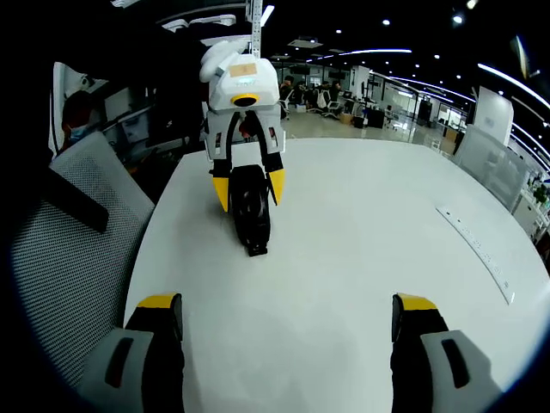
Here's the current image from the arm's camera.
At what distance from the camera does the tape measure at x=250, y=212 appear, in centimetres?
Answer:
about 20.7 cm
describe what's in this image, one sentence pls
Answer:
A fisheye view of a white table in an open office, with a white and grey gripper with yellow fingertips at a black object, a flat white strip on the right, and the camera's own gripper fingers at the bottom.
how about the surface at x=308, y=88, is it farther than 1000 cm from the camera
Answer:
no
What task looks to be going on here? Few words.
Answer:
Gripper grasping or placing a black object
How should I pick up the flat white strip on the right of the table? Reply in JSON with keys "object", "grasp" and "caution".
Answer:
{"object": "flat white strip", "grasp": "pinch across its narrow width near the middle", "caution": "it lies flat, so come down slowly and avoid pressing the fingertips into the table"}
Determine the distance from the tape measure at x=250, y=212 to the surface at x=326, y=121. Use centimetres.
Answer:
about 459.6 cm
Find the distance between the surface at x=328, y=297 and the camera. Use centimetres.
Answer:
about 17.8 cm
